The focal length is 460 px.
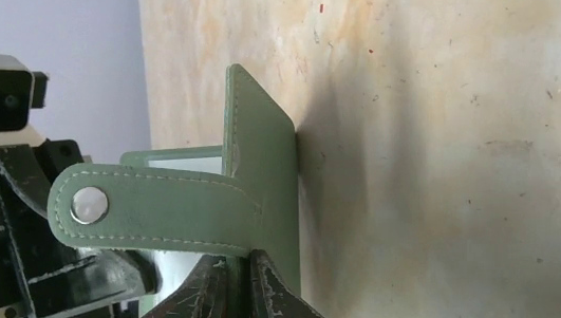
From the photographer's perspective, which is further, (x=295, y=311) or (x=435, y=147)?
(x=435, y=147)

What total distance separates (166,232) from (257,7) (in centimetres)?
16.2

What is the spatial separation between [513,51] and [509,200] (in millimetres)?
33

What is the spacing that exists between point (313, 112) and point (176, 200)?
3.60 inches

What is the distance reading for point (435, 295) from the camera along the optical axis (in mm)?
132

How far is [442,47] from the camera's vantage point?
0.125 meters

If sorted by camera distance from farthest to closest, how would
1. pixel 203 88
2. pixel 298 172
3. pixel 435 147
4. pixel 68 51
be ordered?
pixel 68 51, pixel 203 88, pixel 298 172, pixel 435 147

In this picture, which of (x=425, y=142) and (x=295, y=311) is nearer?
(x=295, y=311)

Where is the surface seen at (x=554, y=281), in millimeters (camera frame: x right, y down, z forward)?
(58, 26, 99)

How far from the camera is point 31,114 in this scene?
2.113 feet

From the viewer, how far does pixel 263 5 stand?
9.25 inches

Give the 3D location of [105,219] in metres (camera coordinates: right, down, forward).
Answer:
(-0.044, 0.015, 0.110)

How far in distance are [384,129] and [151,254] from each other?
0.397ft

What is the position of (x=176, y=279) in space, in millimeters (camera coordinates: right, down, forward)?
(-46, 53, 197)

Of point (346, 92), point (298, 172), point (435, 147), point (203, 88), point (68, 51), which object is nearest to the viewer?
point (435, 147)

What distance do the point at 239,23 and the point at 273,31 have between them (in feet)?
0.169

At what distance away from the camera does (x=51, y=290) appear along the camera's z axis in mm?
230

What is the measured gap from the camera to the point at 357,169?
166 millimetres

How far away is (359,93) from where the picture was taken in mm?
162

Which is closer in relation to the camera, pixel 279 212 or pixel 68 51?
pixel 279 212

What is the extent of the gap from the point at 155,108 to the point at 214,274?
50.1 cm

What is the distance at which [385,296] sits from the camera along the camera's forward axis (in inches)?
6.09

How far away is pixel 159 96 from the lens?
56.6 centimetres
